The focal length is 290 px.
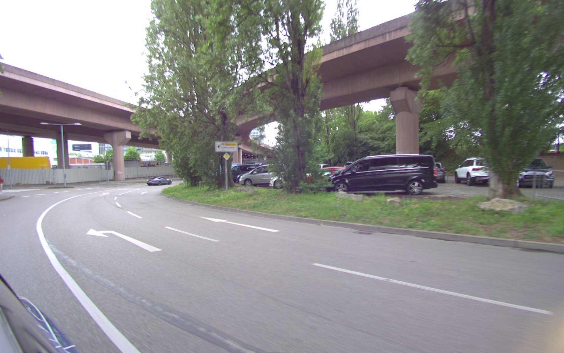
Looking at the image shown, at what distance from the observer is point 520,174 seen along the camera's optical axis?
9396 millimetres

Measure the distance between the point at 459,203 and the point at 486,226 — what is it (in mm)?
2913

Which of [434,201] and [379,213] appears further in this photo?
[434,201]

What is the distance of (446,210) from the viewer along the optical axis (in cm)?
930

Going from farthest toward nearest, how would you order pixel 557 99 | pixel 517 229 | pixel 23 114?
pixel 23 114 → pixel 557 99 → pixel 517 229

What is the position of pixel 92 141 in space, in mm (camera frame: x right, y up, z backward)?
(-46862, 8401, -74260)

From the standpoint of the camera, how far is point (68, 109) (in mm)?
46711

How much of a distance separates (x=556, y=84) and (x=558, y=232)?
495 cm

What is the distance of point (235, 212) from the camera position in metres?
13.3

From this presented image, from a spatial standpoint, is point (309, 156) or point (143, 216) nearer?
point (143, 216)

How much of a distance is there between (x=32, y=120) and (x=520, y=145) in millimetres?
70368

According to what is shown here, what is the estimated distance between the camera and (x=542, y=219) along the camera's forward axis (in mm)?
7627

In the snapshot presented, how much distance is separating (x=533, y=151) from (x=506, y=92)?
218 cm

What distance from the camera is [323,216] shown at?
1005cm

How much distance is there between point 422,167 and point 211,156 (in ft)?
48.7

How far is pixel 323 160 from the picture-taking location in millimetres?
14432

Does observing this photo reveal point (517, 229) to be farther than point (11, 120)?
No

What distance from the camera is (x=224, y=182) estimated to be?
2225 cm

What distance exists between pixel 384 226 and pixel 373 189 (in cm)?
620

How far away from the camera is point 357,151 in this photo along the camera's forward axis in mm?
44576

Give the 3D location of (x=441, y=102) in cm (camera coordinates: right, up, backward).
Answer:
(610, 265, -1090)

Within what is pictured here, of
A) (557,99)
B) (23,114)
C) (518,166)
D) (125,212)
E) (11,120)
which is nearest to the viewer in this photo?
(557,99)

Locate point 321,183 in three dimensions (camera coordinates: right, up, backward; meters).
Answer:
(2.11, -0.36, -14.08)
